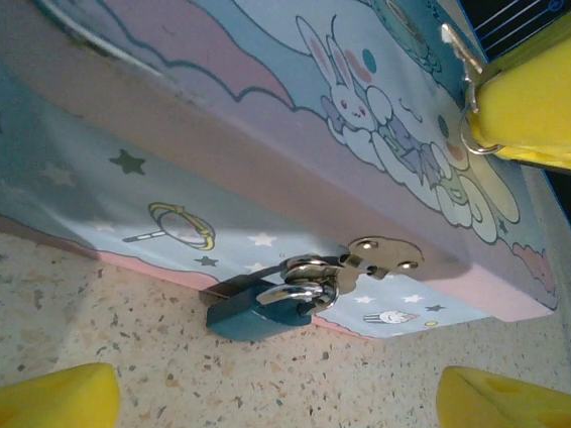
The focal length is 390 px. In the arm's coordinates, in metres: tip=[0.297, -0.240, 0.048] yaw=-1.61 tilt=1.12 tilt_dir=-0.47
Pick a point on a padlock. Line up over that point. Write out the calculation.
Padlock: at (256, 311)
Where the gripper would land: (195, 398)
Gap right in the picture: about 0.003 m
Gap up in the picture: about 0.021 m
Picture right, in the arm's axes = (cos(yaw), sin(yaw)) = (cos(-1.61), sin(-1.61)) = (-0.039, -0.999)
Picture up, in the arm's axes = (-sin(yaw), cos(yaw)) = (0.999, -0.039)
Move = gap right * picture right + gap up * picture up = 0.003 * (-0.039, -0.999) + 0.021 * (0.999, -0.039) = (0.021, -0.004) m
Target = tip + move = (0.297, -0.240) + (0.021, -0.004) = (0.318, -0.244) m
Length of the move = sqrt(0.021^2 + (-0.004)^2) = 0.021 m
Lined up before the move (within 0.02 m)? 0.021 >= 0.02, so no
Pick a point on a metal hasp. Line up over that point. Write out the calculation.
Metal hasp: at (381, 253)
Where the gripper would land: (195, 398)
Gap right in the picture: about 0.008 m
Gap up in the picture: about 0.026 m
Picture right, in the arm's axes = (cos(yaw), sin(yaw)) = (cos(-1.61), sin(-1.61)) = (-0.039, -0.999)
Picture up, in the arm's axes = (-sin(yaw), cos(yaw)) = (0.999, -0.039)
Move = gap right * picture right + gap up * picture up = 0.008 * (-0.039, -0.999) + 0.026 * (0.999, -0.039) = (0.026, -0.009) m
Target = tip + move = (0.297, -0.240) + (0.026, -0.009) = (0.323, -0.249) m
Length of the move = sqrt(0.026^2 + (-0.009)^2) = 0.028 m
Lined up before the move (within 0.02 m)? 0.028 >= 0.02, so no
